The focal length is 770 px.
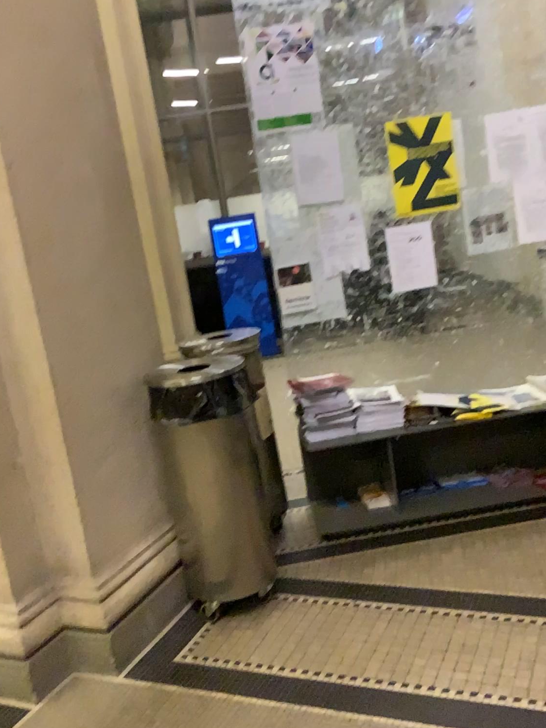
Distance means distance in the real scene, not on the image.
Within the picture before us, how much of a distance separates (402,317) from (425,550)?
1.07 meters

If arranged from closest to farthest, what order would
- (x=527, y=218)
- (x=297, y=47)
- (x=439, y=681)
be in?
(x=439, y=681) → (x=297, y=47) → (x=527, y=218)

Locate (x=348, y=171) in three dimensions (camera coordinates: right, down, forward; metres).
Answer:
(0.34, -0.86, 3.42)

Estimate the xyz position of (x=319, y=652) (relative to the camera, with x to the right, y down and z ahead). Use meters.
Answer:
(0.15, 0.92, 2.51)

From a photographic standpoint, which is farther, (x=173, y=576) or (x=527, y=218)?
(x=527, y=218)

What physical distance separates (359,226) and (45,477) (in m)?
1.74

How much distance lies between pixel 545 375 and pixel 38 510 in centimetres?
231

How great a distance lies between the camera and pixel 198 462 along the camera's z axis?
2.68 metres

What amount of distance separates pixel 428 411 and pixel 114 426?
1.49 m

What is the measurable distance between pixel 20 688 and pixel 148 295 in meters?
1.47

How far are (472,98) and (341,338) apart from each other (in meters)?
1.22

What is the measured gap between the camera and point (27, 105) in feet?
8.04

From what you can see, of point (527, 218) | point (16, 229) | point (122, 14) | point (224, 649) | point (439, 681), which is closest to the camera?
point (439, 681)

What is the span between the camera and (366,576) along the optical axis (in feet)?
9.71

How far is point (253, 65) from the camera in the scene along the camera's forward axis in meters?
3.27

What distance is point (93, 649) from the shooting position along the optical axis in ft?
8.63

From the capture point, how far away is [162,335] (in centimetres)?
321

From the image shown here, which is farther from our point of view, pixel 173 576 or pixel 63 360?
pixel 173 576

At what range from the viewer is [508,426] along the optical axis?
144 inches

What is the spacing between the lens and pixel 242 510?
275cm

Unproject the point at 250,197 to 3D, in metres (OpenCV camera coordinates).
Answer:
(-0.10, -0.74, 3.39)

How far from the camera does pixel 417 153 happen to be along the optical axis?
341cm

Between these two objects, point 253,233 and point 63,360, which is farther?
point 253,233
